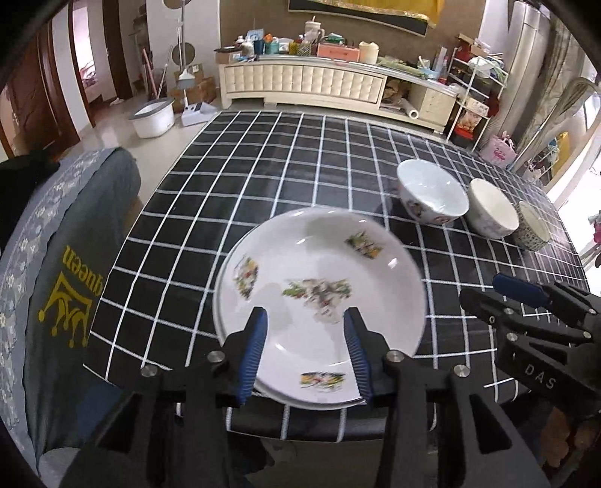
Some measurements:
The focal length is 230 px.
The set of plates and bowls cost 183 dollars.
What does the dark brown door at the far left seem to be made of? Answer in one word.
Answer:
Wood
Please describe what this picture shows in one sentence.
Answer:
Black gripper jaws are held over a table with a black and white grid cover, where white plates with a printed design sit near three bowls in a cluttered living space.
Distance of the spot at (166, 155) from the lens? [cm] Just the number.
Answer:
105.6
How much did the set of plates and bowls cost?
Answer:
The set cost 183 dollars.
